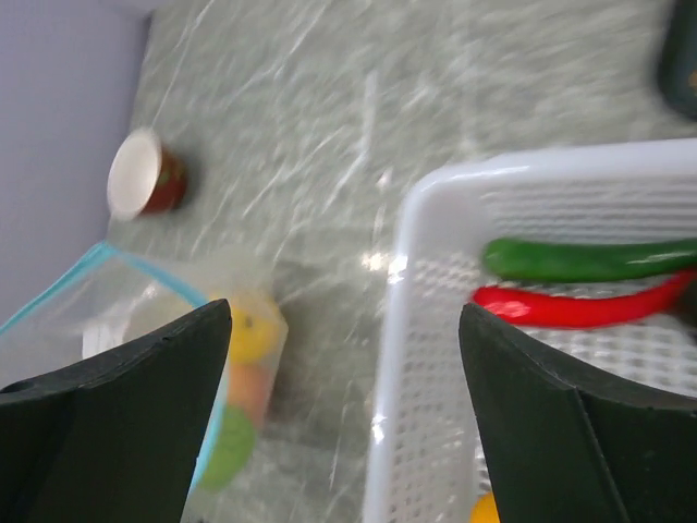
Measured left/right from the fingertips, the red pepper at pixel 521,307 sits 0.124 meters to the right.
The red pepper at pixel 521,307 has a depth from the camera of 0.312 meters.
